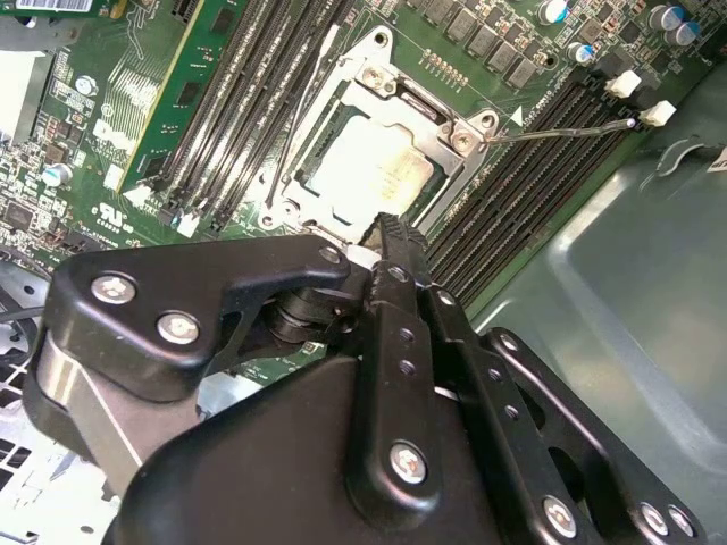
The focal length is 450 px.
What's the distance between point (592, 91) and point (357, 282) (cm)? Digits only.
13.3
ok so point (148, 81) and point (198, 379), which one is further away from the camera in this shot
point (148, 81)
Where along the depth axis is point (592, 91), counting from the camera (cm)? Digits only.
17.8
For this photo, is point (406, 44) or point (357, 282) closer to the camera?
point (357, 282)
